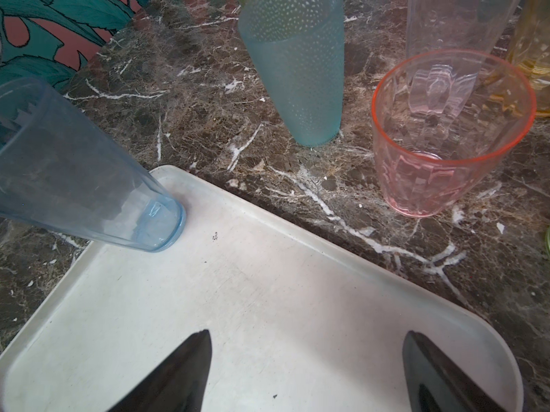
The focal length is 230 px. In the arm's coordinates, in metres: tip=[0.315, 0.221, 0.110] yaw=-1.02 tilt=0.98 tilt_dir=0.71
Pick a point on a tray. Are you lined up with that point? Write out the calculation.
Tray: at (308, 318)
Going straight down, the gripper lands at: (331, 345)
Gap right in the picture ≈ -0.016 m
Gap up in the picture ≈ 0.018 m
Picture right, in the arm's axes = (cos(yaw), sin(yaw)) = (cos(-1.02), sin(-1.02)) = (0.523, -0.852)
Picture up, in the arm's axes = (-sin(yaw), cos(yaw)) = (0.852, 0.523)
Move = gap right × picture right + gap up × picture up = -0.016 × (0.523, -0.852) + 0.018 × (0.852, 0.523) = (0.007, 0.023) m
Goal = tip + move = (0.315, 0.221) + (0.007, 0.023) = (0.322, 0.244) m
Distance to move = √(0.007² + 0.023²) = 0.024 m
Lined up (within 0.02 m)? 0.024 ≥ 0.02, so no
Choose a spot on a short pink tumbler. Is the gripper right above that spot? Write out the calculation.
Short pink tumbler: at (455, 105)
Going straight down, the gripper lands at: (331, 345)
Gap right in the picture ≈ 0.108 m
Gap up in the picture ≈ 0.141 m
Picture right, in the arm's axes = (cos(yaw), sin(yaw)) = (cos(-1.02), sin(-1.02)) = (0.523, -0.852)
Picture up, in the arm's axes = (-sin(yaw), cos(yaw)) = (0.852, 0.523)
Move = gap right × picture right + gap up × picture up = 0.108 × (0.523, -0.852) + 0.141 × (0.852, 0.523) = (0.177, -0.018) m
Goal = tip + move = (0.315, 0.221) + (0.177, -0.018) = (0.492, 0.203) m
Distance to move = √(0.177² + (-0.018)²) = 0.178 m
Lined up (within 0.02 m)? 0.178 ≥ 0.02, so no
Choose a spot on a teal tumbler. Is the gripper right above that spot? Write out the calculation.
Teal tumbler: at (304, 69)
Going straight down, the gripper lands at: (331, 345)
Gap right in the picture ≈ 0.003 m
Gap up in the picture ≈ 0.168 m
Picture right, in the arm's axes = (cos(yaw), sin(yaw)) = (cos(-1.02), sin(-1.02)) = (0.523, -0.852)
Picture up, in the arm's axes = (-sin(yaw), cos(yaw)) = (0.852, 0.523)
Move = gap right × picture right + gap up × picture up = 0.003 × (0.523, -0.852) + 0.168 × (0.852, 0.523) = (0.145, 0.085) m
Goal = tip + move = (0.315, 0.221) + (0.145, 0.085) = (0.460, 0.306) m
Distance to move = √(0.145² + 0.085²) = 0.168 m
Lined up (within 0.02 m)? 0.168 ≥ 0.02, so no
